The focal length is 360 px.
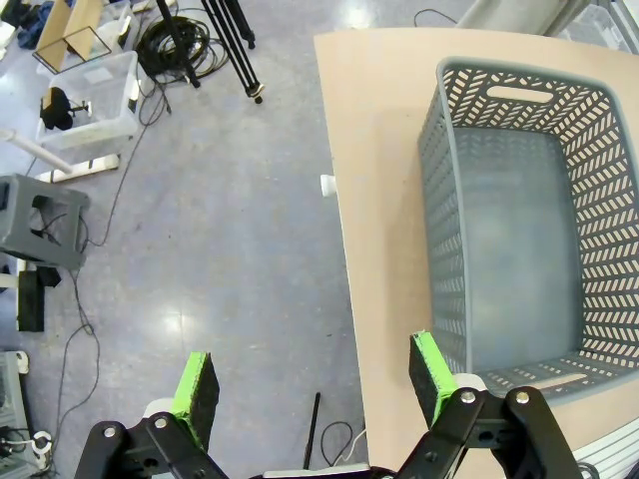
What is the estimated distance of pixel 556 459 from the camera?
0.203ft

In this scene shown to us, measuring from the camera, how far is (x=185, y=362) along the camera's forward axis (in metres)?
1.220

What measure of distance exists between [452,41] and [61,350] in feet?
5.630

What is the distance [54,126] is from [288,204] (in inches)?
45.20

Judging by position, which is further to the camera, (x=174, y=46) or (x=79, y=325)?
(x=174, y=46)

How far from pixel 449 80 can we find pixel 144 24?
184.1 centimetres

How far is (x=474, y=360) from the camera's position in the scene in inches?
13.90

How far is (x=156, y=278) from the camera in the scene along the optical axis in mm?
1274

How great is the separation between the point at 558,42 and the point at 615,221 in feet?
1.059

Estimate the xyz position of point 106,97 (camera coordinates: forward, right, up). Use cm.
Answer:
(140.1, -99.8, 68.1)

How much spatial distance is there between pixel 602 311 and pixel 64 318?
172.7 centimetres

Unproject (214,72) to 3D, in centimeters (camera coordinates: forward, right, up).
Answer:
(140.0, -45.0, 73.3)

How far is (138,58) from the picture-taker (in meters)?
1.370

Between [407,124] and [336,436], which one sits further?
[336,436]

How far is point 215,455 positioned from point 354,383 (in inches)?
23.79

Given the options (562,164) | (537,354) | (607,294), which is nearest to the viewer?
(607,294)

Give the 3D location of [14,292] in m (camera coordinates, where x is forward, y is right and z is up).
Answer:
(1.295, -1.478, -0.248)

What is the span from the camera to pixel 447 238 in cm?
29.4

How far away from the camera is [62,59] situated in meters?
1.257

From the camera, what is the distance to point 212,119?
1.363m

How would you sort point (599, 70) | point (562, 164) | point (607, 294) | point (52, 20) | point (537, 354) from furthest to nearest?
point (52, 20) > point (599, 70) > point (562, 164) > point (537, 354) > point (607, 294)

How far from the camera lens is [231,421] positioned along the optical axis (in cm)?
117.8

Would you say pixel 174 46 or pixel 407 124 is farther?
pixel 174 46
